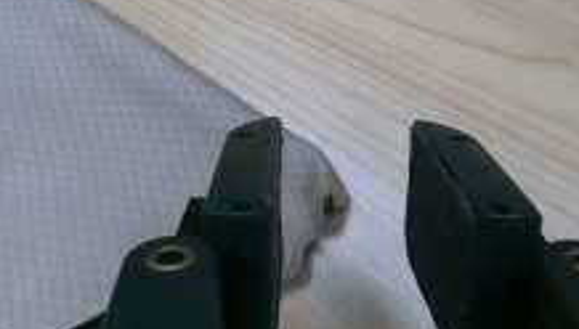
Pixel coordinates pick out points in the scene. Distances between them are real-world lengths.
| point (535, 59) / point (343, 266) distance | 3 inches |
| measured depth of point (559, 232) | 5 inches |
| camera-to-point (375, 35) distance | 6 inches |
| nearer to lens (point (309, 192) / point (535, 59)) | point (309, 192) |
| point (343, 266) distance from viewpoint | 5 inches |
